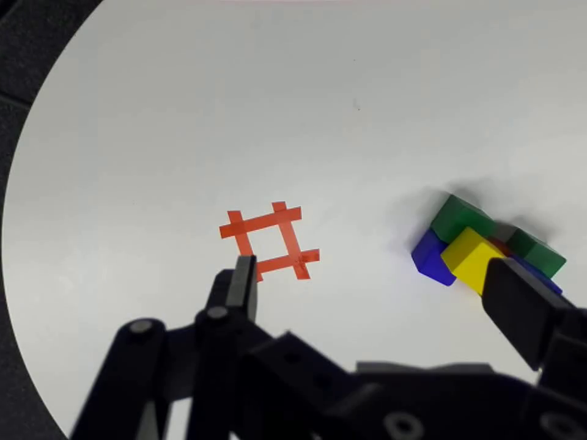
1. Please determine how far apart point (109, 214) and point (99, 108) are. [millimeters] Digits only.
146
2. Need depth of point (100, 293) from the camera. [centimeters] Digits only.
63.7
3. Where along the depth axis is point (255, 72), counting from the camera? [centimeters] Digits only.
51.2
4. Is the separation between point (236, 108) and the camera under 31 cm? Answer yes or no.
no
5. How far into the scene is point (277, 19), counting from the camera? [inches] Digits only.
19.3
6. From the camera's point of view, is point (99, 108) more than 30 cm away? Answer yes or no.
yes
